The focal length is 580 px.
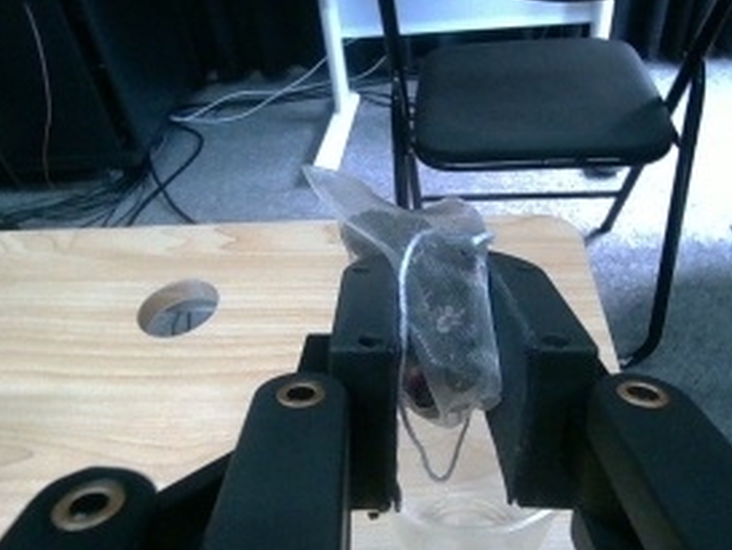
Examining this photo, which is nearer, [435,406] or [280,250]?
[435,406]

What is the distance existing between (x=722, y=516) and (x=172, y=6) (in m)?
2.153

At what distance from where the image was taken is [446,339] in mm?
91

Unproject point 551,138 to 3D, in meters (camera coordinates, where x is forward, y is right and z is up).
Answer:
(0.788, 0.252, 0.186)

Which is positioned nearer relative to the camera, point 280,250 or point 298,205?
point 280,250

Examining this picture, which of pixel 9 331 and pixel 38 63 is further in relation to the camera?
pixel 38 63

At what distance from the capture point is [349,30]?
1.690 metres

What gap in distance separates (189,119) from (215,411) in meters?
1.860

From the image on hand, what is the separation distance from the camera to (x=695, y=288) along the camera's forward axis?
44.09 inches

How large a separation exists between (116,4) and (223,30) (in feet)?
1.828

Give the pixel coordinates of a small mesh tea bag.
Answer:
(430, 291)

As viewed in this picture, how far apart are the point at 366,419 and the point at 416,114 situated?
85.8 centimetres

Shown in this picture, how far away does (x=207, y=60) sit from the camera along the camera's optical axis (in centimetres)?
211.1

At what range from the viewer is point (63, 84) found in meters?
1.420

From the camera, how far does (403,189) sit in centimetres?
93.3

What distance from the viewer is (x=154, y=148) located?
5.945ft

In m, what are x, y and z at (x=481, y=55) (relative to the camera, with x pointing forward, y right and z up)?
(1.011, 0.202, 0.383)

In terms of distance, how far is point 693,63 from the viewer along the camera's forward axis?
78.3cm
